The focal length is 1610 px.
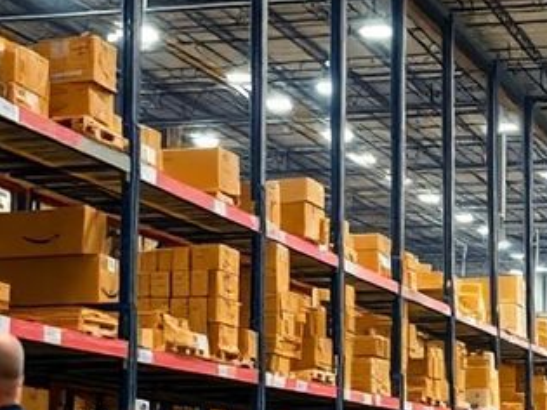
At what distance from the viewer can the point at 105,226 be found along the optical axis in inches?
383

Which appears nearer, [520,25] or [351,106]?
[520,25]

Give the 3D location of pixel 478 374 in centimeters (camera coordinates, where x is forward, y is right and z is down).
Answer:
(1792, 230, 190)

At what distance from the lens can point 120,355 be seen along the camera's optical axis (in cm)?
959

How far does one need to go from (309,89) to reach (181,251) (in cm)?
1516

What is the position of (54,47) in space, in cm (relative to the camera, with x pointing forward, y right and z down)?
(958, -129, -93)

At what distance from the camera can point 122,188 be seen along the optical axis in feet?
33.0

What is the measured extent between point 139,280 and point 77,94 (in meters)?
2.06

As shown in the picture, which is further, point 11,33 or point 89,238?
point 11,33

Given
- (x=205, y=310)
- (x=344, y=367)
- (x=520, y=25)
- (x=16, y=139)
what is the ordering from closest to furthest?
(x=16, y=139), (x=205, y=310), (x=344, y=367), (x=520, y=25)

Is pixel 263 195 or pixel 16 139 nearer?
pixel 16 139

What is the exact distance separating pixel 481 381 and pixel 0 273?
9305 millimetres

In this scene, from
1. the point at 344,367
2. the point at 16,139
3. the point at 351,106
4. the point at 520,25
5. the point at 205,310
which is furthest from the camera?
the point at 351,106

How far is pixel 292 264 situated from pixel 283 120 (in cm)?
1459

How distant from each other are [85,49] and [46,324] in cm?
162

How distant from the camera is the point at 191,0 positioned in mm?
20165

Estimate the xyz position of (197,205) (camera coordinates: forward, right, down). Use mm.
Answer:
(10881, -513, 7)

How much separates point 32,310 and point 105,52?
1.58 metres

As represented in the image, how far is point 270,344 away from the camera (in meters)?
11.9

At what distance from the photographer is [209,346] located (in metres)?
10.9

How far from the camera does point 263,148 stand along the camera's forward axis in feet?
40.9

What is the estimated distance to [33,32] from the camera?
73.8ft

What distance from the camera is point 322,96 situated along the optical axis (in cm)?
2627
